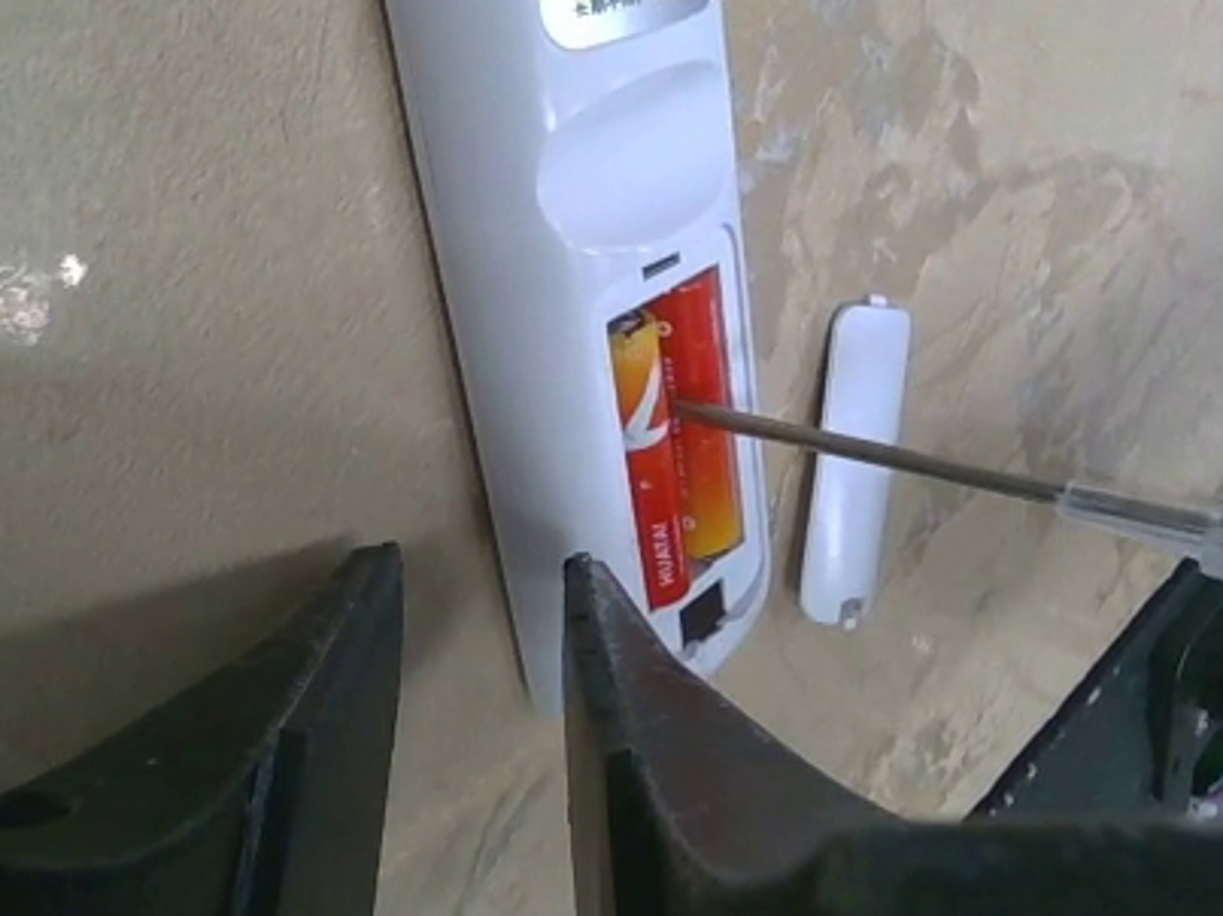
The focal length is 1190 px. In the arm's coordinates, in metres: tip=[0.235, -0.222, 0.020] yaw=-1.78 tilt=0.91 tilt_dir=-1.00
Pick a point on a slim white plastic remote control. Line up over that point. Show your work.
Slim white plastic remote control: at (526, 50)
Going straight down, the gripper lands at: (415, 553)
Gap right in the picture: about 0.000 m
Gap up in the picture: about 0.063 m
Picture right, in the arm's axes = (cos(yaw), sin(yaw)) = (cos(-1.78), sin(-1.78)) = (-0.208, -0.978)
Picture up, in the arm's axes = (-sin(yaw), cos(yaw)) = (0.978, -0.208)
Move = gap right * picture right + gap up * picture up = 0.000 * (-0.208, -0.978) + 0.063 * (0.978, -0.208) = (0.062, -0.013) m
New position = tip + move = (0.235, -0.222) + (0.062, -0.013) = (0.297, -0.235) m
Length of the move = sqrt(0.062^2 + (-0.013)^2) = 0.063 m
Already lined up (within 0.02 m)? 0.063 >= 0.02, so no
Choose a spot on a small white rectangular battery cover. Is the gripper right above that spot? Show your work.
Small white rectangular battery cover: at (857, 538)
Going straight down, the gripper lands at: (415, 553)
Gap right in the picture: about 0.101 m
Gap up in the picture: about -0.024 m
Picture right, in the arm's axes = (cos(yaw), sin(yaw)) = (cos(-1.78), sin(-1.78)) = (-0.208, -0.978)
Picture up, in the arm's axes = (-sin(yaw), cos(yaw)) = (0.978, -0.208)
Move = gap right * picture right + gap up * picture up = 0.101 * (-0.208, -0.978) + (-0.024) * (0.978, -0.208) = (-0.044, -0.094) m
New position = tip + move = (0.235, -0.222) + (-0.044, -0.094) = (0.191, -0.316) m
Length of the move = sqrt((-0.044)^2 + (-0.094)^2) = 0.104 m
Lined up (within 0.02 m)? 0.104 >= 0.02, so no
